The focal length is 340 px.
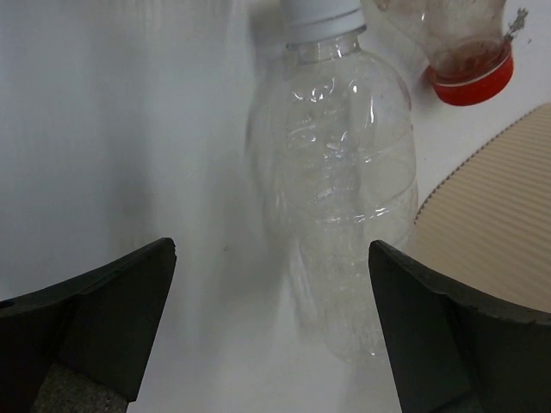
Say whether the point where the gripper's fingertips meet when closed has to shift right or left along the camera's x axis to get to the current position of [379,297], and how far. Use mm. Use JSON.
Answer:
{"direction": "right", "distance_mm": 44}

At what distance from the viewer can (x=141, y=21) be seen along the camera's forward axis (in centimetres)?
13.1

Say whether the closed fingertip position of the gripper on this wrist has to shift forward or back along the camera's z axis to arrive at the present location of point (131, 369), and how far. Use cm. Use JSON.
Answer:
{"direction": "back", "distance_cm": 4.1}

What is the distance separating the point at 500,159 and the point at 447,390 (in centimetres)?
21.1

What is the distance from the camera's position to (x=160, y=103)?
0.15 metres

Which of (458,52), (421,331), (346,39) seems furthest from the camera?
(458,52)

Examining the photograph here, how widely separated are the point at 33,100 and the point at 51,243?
6.2 cm

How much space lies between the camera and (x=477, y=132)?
0.804ft

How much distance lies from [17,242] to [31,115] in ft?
0.18

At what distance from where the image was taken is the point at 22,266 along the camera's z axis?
0.489 ft

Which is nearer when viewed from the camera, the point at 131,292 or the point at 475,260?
the point at 131,292

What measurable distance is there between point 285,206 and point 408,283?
4.16 inches

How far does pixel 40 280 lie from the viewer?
15.5 centimetres

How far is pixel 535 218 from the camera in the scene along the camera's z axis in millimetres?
195

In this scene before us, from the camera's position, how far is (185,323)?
0.20 meters

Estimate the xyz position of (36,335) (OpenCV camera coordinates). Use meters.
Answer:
(-0.050, 0.027, 0.067)

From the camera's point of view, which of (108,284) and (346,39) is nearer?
(108,284)

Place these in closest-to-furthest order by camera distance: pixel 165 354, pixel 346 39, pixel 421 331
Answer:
pixel 421 331 → pixel 346 39 → pixel 165 354

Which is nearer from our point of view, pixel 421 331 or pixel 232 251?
pixel 421 331

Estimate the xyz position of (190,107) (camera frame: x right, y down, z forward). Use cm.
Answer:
(-4.2, -4.4, 15.2)

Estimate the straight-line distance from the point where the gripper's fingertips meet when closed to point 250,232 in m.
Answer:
0.05

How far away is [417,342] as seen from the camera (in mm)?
95

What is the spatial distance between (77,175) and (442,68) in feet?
0.64

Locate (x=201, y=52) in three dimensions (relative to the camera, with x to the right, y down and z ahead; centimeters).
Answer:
(-3.5, -6.5, 14.5)

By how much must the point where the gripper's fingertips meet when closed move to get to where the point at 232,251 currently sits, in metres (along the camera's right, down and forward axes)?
(-0.024, 0.008, 0.045)

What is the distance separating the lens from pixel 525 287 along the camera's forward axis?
18.5 cm
